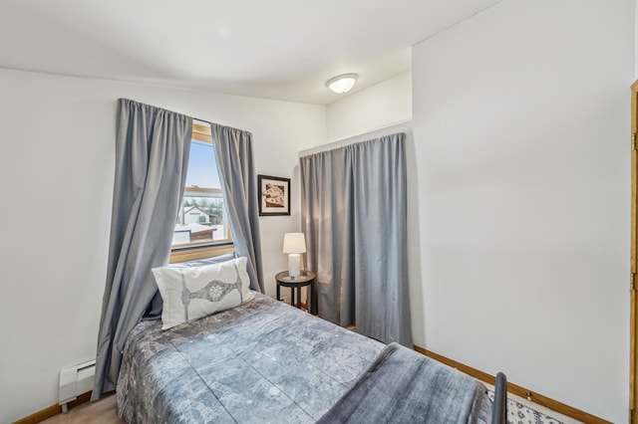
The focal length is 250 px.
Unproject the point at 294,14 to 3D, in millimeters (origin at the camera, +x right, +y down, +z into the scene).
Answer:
(-157, -1268, 1610)

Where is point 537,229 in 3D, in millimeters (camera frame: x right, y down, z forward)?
(1454, 116, 1669)

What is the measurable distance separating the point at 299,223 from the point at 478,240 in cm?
199

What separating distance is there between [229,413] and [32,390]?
1548 millimetres

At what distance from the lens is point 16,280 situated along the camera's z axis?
1491 millimetres

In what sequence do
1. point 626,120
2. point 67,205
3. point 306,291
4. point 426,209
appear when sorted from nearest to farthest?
point 626,120, point 67,205, point 426,209, point 306,291

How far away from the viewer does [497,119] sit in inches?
71.4

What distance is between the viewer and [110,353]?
175 centimetres

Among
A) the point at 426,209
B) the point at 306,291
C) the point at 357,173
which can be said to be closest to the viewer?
the point at 426,209

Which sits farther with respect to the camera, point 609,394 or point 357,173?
point 357,173

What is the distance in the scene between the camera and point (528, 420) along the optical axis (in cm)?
156

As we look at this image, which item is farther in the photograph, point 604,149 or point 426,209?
point 426,209

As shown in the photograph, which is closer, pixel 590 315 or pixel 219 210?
pixel 590 315

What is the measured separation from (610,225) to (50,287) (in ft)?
11.2

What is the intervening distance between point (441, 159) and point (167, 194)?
226cm

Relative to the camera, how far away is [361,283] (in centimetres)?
257

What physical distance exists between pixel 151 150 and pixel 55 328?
4.38 feet

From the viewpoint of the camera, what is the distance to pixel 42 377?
1.59m

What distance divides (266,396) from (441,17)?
2.66 m

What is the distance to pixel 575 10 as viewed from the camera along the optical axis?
1527 millimetres

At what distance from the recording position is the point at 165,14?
144 centimetres

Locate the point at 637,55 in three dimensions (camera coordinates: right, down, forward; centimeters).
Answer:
(170, -84, 134)

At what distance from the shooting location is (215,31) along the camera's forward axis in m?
1.62
